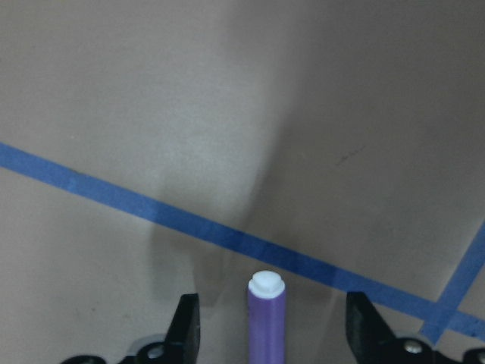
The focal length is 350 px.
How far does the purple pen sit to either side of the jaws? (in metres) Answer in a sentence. The arm's lateral step to align the jaws with the purple pen is 0.003m to the left.
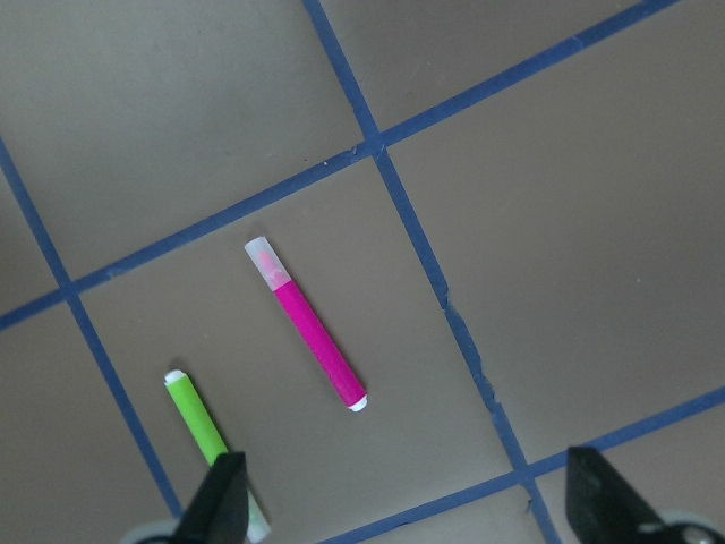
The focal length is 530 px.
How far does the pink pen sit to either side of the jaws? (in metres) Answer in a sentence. The arm's lateral step to align the jaws with the pink pen is 0.064m to the left.
